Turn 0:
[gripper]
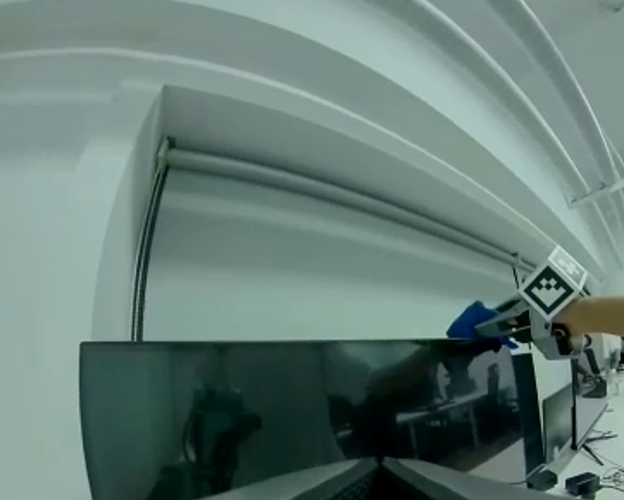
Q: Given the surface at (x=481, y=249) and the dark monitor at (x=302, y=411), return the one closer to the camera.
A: dark monitor at (x=302, y=411)
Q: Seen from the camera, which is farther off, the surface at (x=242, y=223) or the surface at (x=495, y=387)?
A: surface at (x=242, y=223)
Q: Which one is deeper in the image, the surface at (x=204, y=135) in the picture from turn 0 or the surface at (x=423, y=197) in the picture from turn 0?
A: surface at (x=423, y=197) in the picture from turn 0
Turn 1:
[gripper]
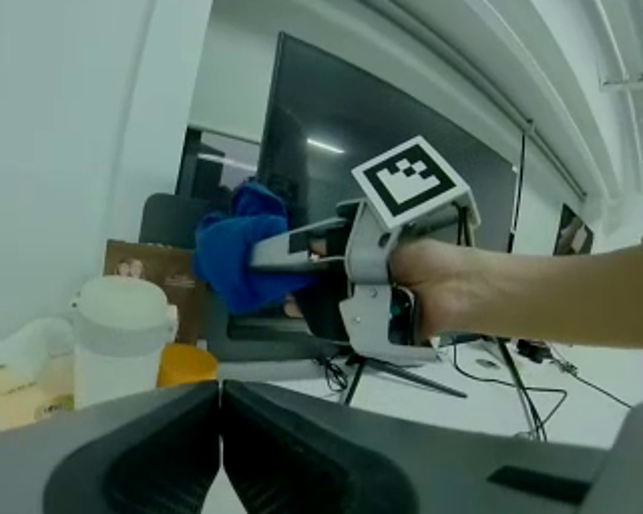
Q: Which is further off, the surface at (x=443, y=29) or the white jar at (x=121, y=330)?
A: surface at (x=443, y=29)
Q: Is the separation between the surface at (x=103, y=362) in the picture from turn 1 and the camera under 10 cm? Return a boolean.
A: false
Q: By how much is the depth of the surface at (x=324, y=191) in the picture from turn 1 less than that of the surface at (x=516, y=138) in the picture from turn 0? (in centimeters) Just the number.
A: 83.1
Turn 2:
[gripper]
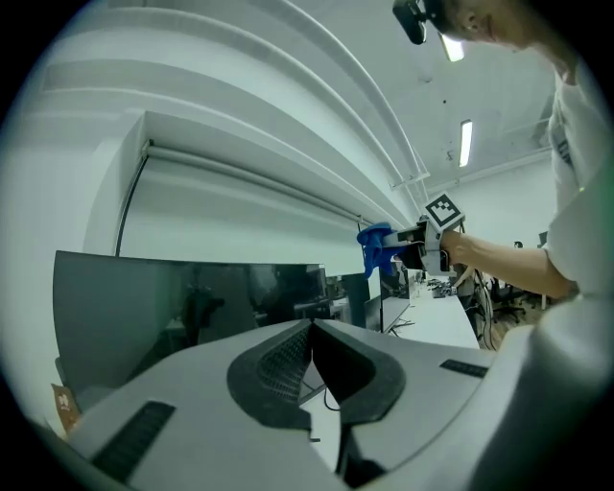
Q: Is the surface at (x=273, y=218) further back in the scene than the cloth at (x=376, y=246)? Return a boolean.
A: true
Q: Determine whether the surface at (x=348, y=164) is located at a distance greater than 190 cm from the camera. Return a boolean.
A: false
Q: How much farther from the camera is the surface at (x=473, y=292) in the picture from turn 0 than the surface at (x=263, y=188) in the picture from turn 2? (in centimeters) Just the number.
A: 23.0
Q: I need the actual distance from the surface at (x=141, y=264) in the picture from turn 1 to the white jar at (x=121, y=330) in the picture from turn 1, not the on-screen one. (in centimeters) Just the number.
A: 16.9
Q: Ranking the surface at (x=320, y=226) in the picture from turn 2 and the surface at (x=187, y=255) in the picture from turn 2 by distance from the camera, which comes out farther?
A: surface at (x=320, y=226) in the picture from turn 2
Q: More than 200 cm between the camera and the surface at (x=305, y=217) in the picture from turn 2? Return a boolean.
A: false
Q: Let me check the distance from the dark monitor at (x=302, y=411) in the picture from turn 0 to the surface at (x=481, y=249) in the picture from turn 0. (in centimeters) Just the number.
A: 134.1
